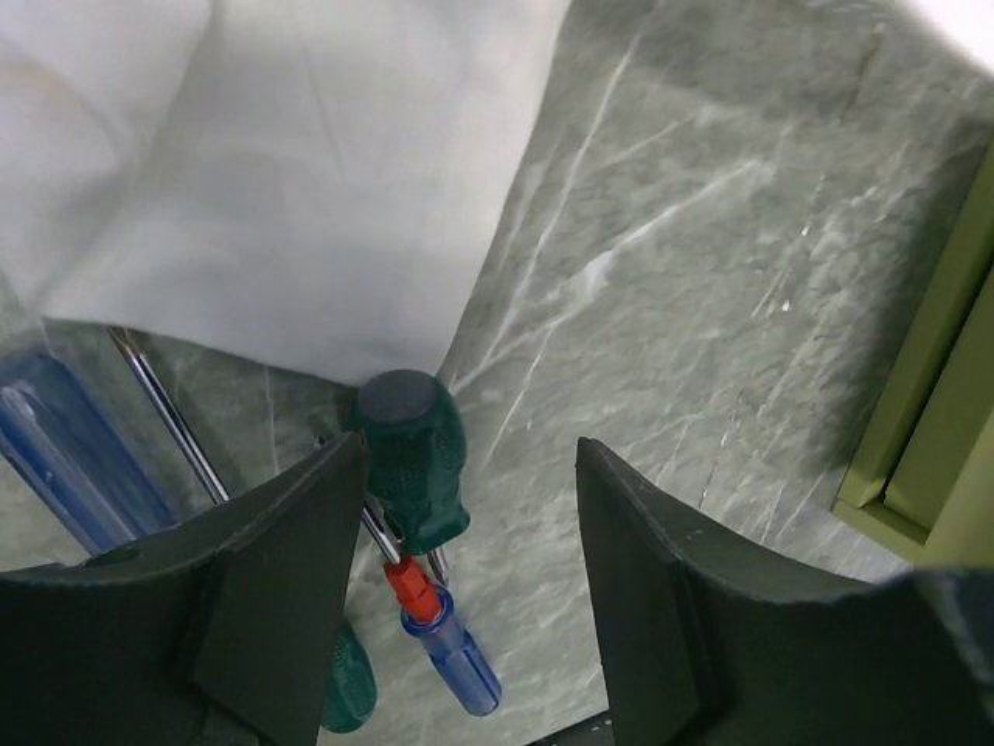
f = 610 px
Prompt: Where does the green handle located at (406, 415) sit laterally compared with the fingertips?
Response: 1.8 centimetres left

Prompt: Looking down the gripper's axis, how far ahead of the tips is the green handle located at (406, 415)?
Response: around 1.4 centimetres

